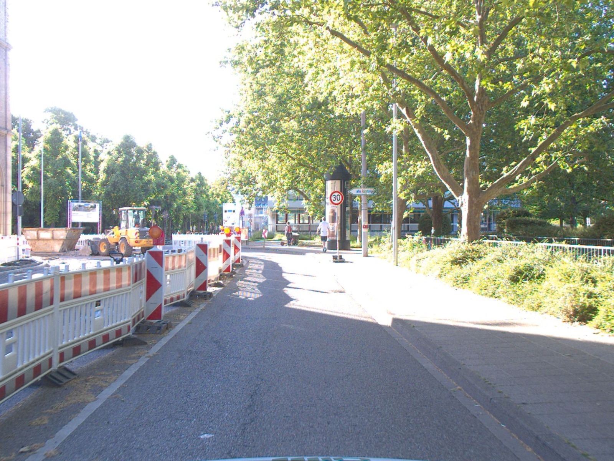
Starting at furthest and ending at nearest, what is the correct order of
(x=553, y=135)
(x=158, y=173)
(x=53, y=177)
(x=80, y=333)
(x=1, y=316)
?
(x=158, y=173) > (x=53, y=177) > (x=553, y=135) > (x=80, y=333) > (x=1, y=316)

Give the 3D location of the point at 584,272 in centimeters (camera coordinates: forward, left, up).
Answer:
(977, -431, -63)

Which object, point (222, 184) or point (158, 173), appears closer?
point (222, 184)

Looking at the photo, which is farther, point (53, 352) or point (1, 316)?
point (53, 352)

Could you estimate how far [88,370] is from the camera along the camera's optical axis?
259 inches

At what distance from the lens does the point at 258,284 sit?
17.8 m

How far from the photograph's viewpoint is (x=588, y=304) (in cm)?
932

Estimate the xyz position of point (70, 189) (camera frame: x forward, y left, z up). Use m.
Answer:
(56.60, 21.91, 3.55)

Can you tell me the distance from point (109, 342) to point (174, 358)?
0.83m

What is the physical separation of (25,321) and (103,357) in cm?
213

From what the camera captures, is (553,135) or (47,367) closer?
(47,367)

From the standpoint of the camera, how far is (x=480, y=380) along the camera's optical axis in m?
6.04

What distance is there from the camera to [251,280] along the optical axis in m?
18.8

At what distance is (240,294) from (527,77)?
30.7 ft

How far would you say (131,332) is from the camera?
8.13 metres

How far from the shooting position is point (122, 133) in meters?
55.5

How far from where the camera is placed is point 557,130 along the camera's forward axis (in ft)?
56.0

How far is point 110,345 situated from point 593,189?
83.5 feet

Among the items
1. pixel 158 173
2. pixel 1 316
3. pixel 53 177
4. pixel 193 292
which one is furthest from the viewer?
pixel 158 173

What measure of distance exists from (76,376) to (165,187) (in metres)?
57.9

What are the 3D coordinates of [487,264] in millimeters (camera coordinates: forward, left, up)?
(14501, -4178, -762)

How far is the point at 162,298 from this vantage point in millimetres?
11154

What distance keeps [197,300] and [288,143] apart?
25.4m
